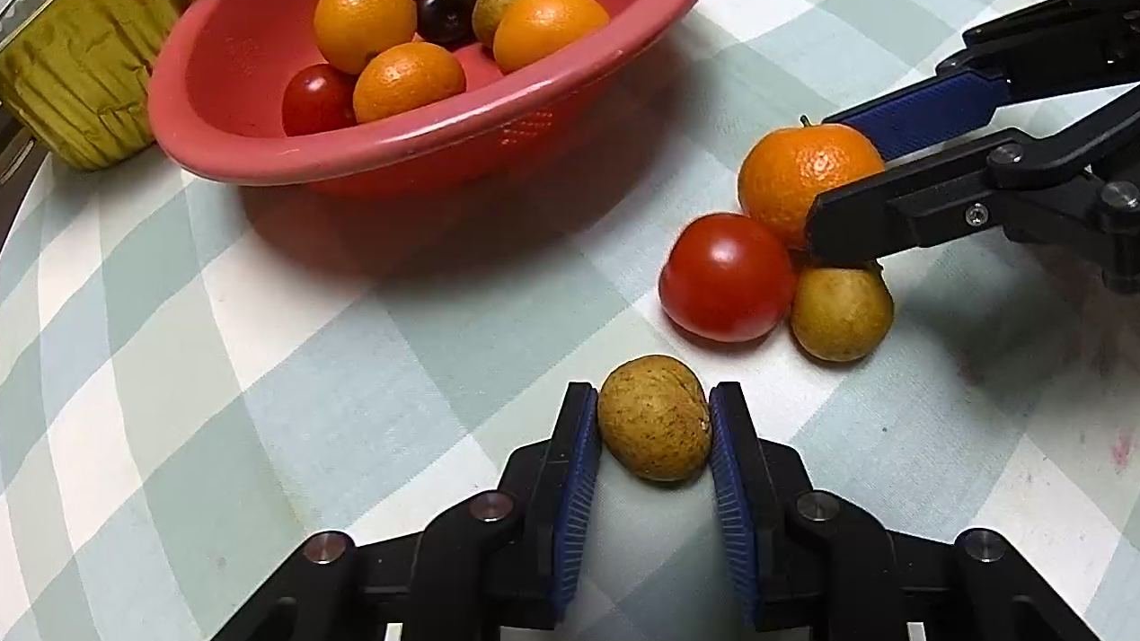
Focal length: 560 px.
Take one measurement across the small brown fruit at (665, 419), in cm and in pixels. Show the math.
True span ≈ 2.3 cm
Edges: (599, 426), (710, 416)
Span in the image = √((710 - 599)² + (426 - 416)²) = 111 px
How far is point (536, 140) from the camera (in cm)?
15.3
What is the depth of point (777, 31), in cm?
21.1
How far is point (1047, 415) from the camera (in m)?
0.129
